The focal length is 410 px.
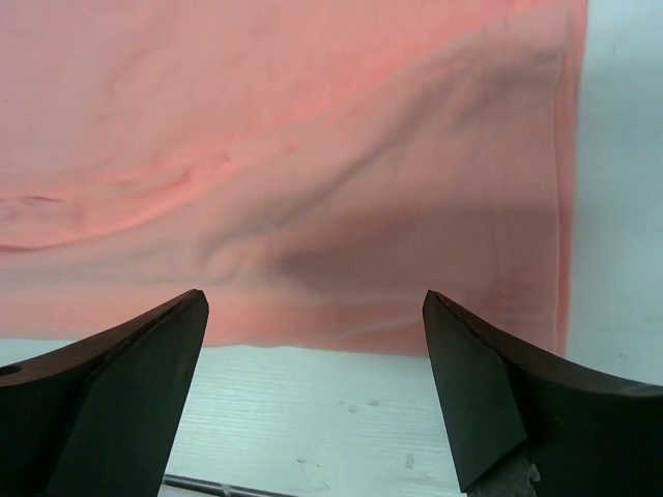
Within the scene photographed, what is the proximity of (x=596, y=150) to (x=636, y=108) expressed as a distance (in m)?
0.018

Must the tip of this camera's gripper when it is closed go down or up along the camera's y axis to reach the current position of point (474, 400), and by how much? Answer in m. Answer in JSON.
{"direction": "down", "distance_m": 0.019}

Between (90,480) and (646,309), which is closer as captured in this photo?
(90,480)

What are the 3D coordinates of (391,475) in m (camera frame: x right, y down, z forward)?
(0.040, 0.148, 0.270)

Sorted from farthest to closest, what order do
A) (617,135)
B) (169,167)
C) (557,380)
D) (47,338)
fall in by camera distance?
(47,338) > (169,167) > (617,135) > (557,380)

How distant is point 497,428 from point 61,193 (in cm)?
24.7

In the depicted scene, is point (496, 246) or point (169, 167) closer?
point (496, 246)

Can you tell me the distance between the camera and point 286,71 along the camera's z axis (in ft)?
0.551

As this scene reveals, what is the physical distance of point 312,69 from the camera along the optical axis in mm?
165

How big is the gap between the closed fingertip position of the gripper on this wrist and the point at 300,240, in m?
0.060

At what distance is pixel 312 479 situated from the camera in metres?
0.295

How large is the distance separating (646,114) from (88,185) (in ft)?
0.848

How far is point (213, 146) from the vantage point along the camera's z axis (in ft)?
0.629

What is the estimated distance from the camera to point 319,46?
0.526ft

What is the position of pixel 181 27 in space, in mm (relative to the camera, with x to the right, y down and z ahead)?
(-64, -97, 170)

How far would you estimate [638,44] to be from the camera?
13.5 cm

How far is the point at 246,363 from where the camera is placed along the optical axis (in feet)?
0.842

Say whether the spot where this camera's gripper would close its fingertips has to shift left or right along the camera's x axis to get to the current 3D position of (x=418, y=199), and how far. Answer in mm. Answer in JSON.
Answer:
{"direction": "right", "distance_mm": 44}

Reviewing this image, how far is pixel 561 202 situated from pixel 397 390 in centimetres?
13.4

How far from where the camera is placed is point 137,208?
21.9 centimetres

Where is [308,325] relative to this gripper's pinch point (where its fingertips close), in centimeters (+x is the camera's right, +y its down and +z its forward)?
(-0.7, 2.3, 7.9)

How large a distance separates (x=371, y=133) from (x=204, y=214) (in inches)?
3.82

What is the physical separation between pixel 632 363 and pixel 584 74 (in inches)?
5.28

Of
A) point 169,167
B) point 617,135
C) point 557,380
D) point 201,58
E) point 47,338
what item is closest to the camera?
point 557,380

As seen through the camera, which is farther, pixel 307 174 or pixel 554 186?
pixel 307 174

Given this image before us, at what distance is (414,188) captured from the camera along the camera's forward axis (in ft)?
0.581

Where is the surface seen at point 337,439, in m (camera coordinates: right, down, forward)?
(0.004, 0.122, 0.267)
